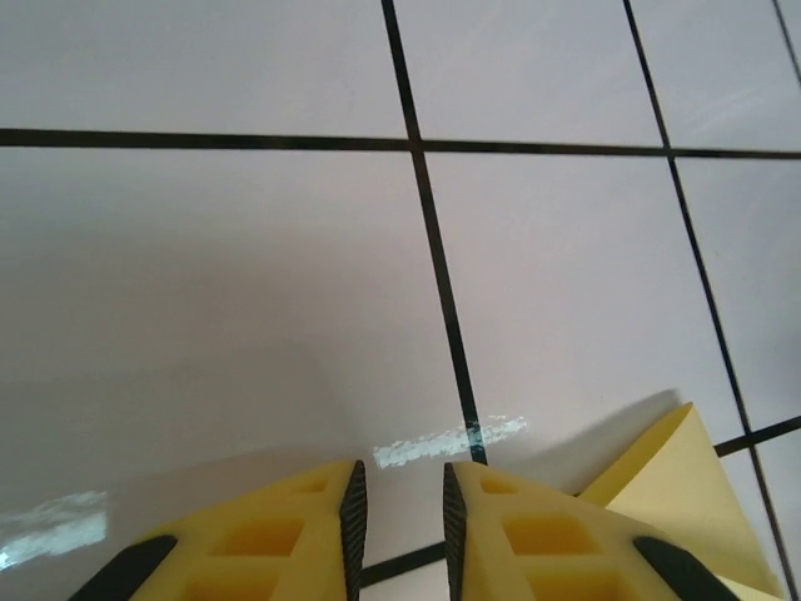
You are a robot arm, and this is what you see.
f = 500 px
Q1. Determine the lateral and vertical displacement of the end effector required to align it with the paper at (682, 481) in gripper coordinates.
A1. Right by 3.0 in and down by 1.3 in.

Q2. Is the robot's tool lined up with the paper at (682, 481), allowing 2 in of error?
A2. No.

